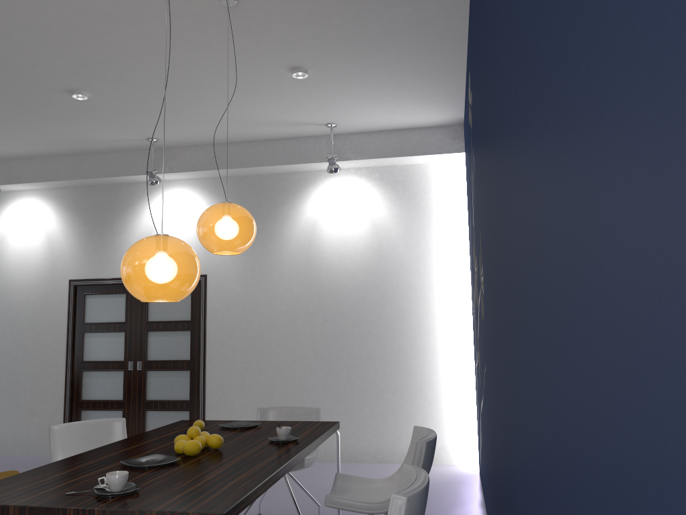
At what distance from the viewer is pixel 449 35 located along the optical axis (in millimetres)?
4324

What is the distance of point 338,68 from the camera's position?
4840 mm

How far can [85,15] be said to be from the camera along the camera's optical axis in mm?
3976

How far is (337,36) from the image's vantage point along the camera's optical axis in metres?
4.31

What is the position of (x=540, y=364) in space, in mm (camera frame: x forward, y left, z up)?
(1327, -442, -239)

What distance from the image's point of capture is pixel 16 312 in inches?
285

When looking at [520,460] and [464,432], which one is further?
[464,432]

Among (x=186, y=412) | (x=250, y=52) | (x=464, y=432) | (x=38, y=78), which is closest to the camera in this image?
(x=250, y=52)

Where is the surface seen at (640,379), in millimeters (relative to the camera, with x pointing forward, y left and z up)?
(617, -309, -127)

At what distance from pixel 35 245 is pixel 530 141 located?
729 cm

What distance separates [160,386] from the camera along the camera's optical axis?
6.83 metres

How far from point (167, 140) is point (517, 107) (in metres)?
5.59

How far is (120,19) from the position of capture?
159 inches

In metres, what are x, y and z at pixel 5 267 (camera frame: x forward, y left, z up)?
(7.35, 4.18, -0.12)

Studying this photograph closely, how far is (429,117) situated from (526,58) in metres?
4.72

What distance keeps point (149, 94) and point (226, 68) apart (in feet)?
3.05

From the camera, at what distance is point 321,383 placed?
645cm

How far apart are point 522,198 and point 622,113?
2.96 ft

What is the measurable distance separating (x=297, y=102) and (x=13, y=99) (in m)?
2.55

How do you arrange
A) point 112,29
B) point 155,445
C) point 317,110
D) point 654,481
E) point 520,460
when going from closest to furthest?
point 654,481 < point 520,460 < point 155,445 < point 112,29 < point 317,110

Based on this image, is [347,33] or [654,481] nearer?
[654,481]

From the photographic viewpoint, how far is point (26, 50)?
14.6ft

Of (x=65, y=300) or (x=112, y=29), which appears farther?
(x=65, y=300)
